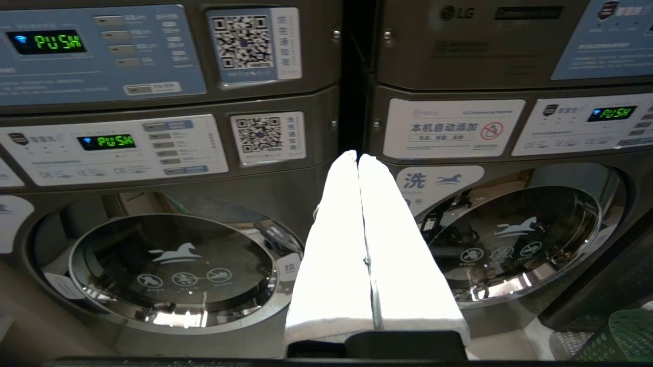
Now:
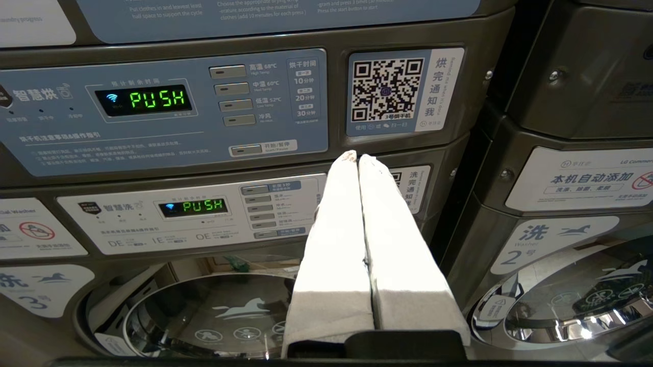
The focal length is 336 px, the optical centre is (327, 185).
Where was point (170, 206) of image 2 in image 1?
[87, 140]
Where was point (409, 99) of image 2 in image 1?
[265, 50]
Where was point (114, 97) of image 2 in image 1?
[22, 38]
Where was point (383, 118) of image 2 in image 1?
[248, 66]
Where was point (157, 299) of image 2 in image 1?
[97, 239]
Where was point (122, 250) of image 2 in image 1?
[53, 182]
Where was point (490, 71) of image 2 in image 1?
[336, 30]
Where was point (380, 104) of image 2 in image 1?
[242, 54]
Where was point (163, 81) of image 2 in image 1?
[58, 26]
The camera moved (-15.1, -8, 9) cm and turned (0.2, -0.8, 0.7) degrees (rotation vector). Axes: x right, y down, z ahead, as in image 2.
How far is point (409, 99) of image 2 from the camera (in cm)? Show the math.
Same point in image 1: (265, 50)
Lens distortion: small
Corrected for the turn = (265, 50) rotated by (-0.2, 0.8, -0.7) degrees = (268, 52)
Disparity in x = 268 − 409 = -141 px
Pixels from centre = 268 − 327 = -59 px
Depth = (focal length × move right − pixels from centre × move ahead) / disparity = (336 × (-15.1) − (-59) × 9) / (-141) = (-5073.6 − (-531)) / (-141) = -4542.6 / (-141) = 32.2 cm
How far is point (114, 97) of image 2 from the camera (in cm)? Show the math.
Same point in image 1: (22, 38)
Lens distortion: small
Corrected for the turn = (22, 38) rotated by (-0.2, 0.8, -0.7) degrees = (29, 45)
Disparity in x = 29 − 114 = -85 px
Pixels from centre = 29 − 327 = -298 px
Depth = (focal length × move right − pixels from centre × move ahead) / disparity = (336 × (-15.1) − (-298) × 9) / (-85) = (-5073.6 − (-2682)) / (-85) = -2391.6 / (-85) = 28.1 cm
